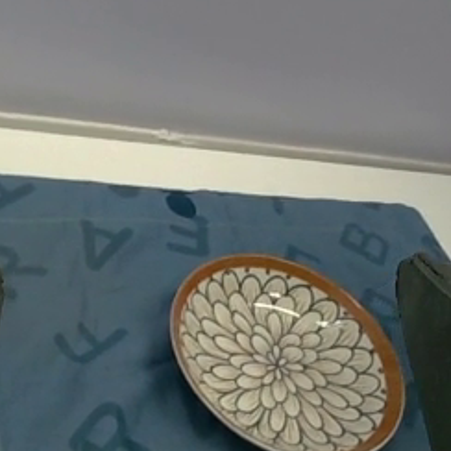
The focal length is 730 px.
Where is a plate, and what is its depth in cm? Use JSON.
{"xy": [278, 348], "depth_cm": 61.9}
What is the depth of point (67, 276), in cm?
59.8
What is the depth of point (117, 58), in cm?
74.8
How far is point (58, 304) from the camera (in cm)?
57.3
